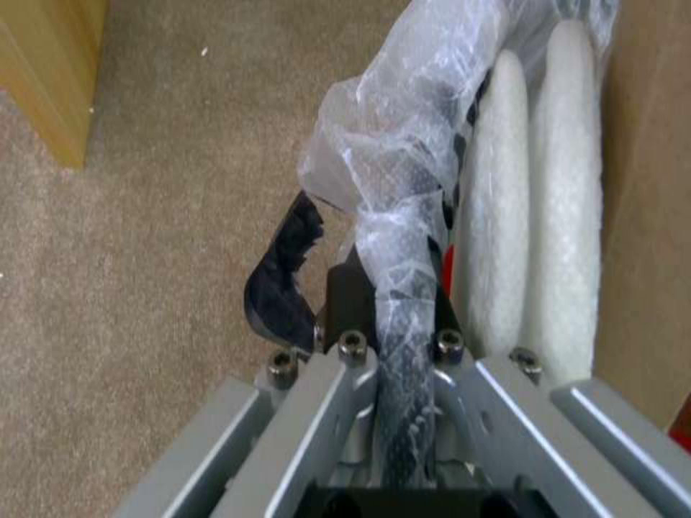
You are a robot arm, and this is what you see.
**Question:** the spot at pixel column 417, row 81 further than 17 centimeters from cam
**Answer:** nope

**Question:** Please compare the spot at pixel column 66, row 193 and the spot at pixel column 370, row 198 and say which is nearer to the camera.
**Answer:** the spot at pixel column 370, row 198

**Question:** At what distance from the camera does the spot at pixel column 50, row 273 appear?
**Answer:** 40.2 centimeters

